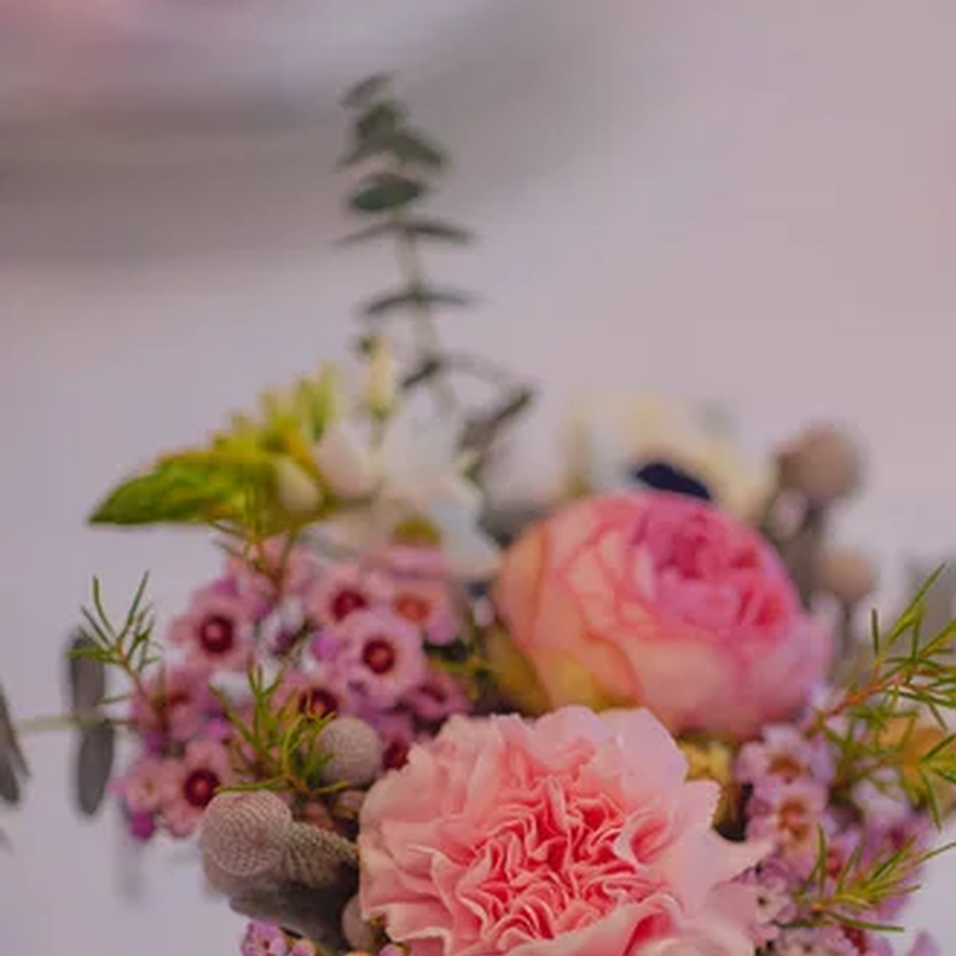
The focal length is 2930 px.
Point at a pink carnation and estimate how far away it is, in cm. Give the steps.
Location: (554, 882)
Edge pixels: (363, 832), (751, 931)
Size in pixels = sqrt((751 - 363)^2 + (931 - 832)^2) = 400 px
Physical size: about 6.9 cm
Distance from the camera = focal length * physical size / size in pixels = 2930 * 6.9 / 400 = 50.5 cm
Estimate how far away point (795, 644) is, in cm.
55.2
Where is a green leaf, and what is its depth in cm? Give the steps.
Location: (189, 491)
Edge pixels: (94, 511), (270, 476)
Size in pixels = sqrt((270 - 94)^2 + (511 - 476)^2) = 179 px
Physical size: about 3.5 cm
Distance from the camera = focal length * physical size / size in pixels = 2930 * 3.5 / 179 = 57.3 cm
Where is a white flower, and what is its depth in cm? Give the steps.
Location: (667, 444)
Edge pixels: (566, 430), (769, 479)
Size in pixels = sqrt((769 - 566)^2 + (479 - 430)^2) = 209 px
Physical size: about 4.7 cm
Distance from the camera = focal length * physical size / size in pixels = 2930 * 4.7 / 209 = 65.9 cm
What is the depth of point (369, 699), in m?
0.550
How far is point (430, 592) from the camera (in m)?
0.567
